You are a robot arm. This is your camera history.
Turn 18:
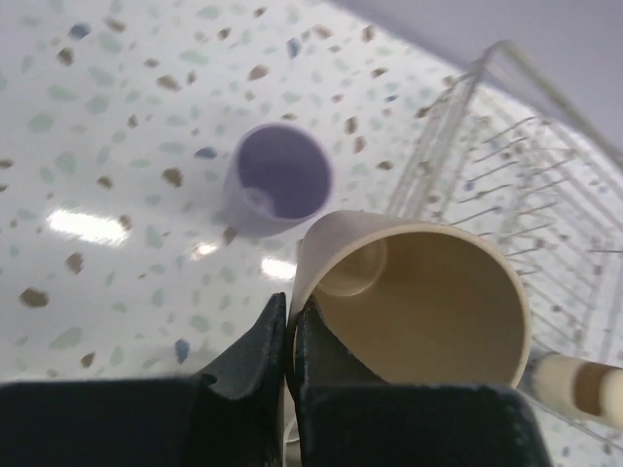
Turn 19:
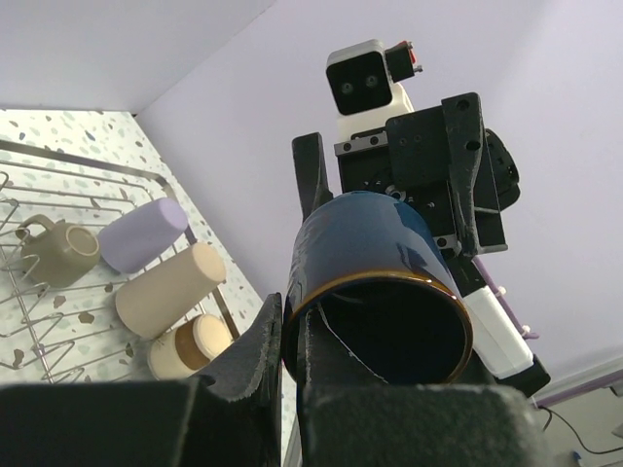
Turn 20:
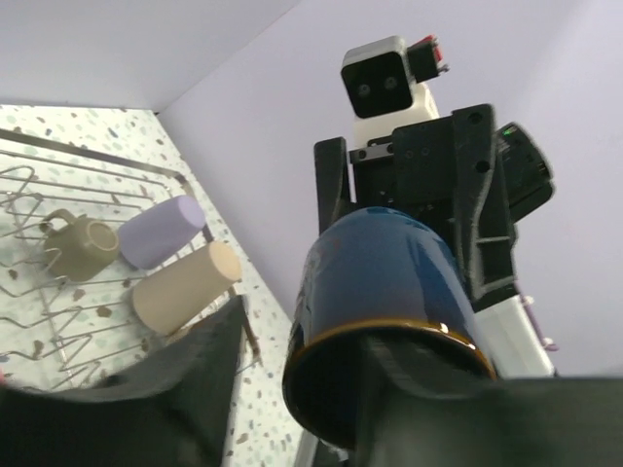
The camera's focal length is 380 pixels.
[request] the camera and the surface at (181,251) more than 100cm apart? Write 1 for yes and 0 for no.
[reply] 0
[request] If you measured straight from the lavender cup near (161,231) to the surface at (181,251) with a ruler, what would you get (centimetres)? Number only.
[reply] 17.6
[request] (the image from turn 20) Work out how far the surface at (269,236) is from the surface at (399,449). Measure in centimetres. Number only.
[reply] 82.8
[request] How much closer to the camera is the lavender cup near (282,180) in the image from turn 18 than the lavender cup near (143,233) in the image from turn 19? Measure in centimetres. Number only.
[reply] 13.7
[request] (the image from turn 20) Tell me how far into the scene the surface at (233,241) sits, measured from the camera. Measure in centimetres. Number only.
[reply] 85.8
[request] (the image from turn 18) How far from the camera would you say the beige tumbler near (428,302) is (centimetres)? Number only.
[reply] 18.0
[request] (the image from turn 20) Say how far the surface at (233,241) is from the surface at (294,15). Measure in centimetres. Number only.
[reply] 48.8
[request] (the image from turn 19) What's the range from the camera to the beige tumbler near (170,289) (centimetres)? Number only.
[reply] 47.1
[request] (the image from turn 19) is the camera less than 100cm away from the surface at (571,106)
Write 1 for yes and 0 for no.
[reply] 1
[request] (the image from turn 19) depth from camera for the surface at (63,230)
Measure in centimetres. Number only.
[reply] 41.0
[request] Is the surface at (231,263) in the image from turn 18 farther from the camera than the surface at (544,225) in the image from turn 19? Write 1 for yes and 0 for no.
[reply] 0
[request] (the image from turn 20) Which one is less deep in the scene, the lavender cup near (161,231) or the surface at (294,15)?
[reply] lavender cup near (161,231)
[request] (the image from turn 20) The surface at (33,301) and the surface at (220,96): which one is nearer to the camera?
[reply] surface at (33,301)
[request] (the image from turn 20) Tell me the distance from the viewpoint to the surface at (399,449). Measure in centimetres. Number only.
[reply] 7.8
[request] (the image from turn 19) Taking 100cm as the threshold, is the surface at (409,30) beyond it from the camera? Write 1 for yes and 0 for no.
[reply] 0
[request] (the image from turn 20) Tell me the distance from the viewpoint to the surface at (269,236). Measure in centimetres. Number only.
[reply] 89.4
